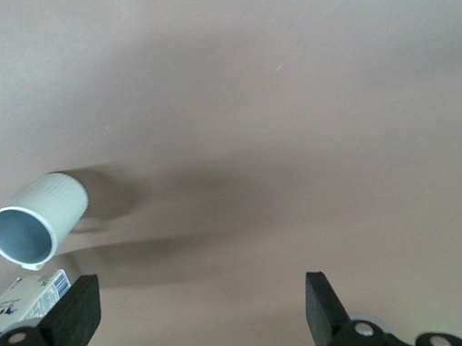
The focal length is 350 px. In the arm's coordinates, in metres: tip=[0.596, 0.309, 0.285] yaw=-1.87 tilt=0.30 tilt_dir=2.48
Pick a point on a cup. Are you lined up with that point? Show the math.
Cup: at (27, 230)
Where the gripper would land: (242, 109)
Gap right in the image ≈ -0.267 m
Gap up in the image ≈ -0.143 m
Image right, in the arm's axes = (cos(yaw), sin(yaw)) = (cos(-1.87), sin(-1.87)) = (-0.295, -0.956)
Image up, in the arm's axes = (-sin(yaw), cos(yaw)) = (0.956, -0.295)
Move = gap right × image right + gap up × image up = -0.267 × (-0.295, -0.956) + (-0.143) × (0.956, -0.295) = (-0.058, 0.297) m
Goal = tip + move = (0.596, 0.309) + (-0.058, 0.297) = (0.538, 0.606) m
Distance to move = √((-0.058)² + 0.297²) = 0.303 m
Lined up (within 0.02 m)? 0.303 ≥ 0.02, so no
